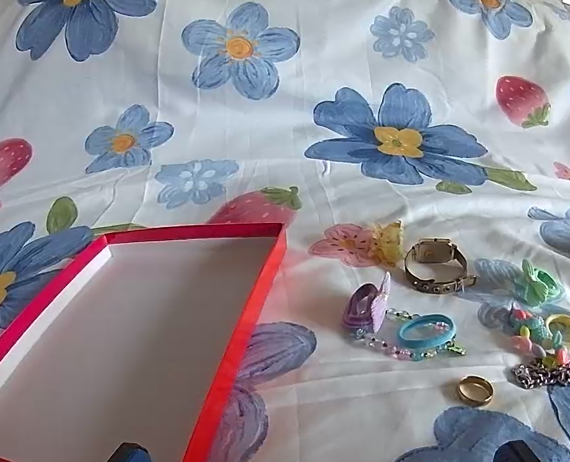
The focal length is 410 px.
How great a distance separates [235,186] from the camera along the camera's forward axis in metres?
0.54

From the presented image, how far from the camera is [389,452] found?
0.18 metres

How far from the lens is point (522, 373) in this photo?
22.4 cm

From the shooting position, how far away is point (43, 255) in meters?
0.43

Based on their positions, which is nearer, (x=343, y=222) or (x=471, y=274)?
(x=471, y=274)

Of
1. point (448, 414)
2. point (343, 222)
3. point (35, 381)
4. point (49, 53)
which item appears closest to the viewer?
point (448, 414)

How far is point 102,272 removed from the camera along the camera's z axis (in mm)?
407

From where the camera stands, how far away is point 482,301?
0.30 m

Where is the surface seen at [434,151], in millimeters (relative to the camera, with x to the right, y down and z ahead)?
(229, -133, 616)

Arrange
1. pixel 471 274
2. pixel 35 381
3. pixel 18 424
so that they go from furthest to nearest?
pixel 471 274, pixel 35 381, pixel 18 424

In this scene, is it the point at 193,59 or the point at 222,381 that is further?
the point at 193,59

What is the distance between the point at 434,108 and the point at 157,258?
523mm

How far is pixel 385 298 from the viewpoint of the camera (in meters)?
0.29

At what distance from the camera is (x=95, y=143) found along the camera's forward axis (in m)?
0.62

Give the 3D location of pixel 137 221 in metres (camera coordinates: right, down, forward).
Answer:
(-0.186, -0.019, 0.501)

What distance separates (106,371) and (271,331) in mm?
128

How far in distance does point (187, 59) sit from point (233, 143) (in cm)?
16.1

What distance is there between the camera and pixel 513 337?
0.26m

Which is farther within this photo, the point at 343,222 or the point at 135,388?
the point at 343,222

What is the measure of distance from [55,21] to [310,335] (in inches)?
26.14

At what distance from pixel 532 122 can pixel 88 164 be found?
0.77 meters

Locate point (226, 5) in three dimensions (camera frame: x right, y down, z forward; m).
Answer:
(-0.100, -0.373, 0.598)

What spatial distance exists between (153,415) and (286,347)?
9.9 cm
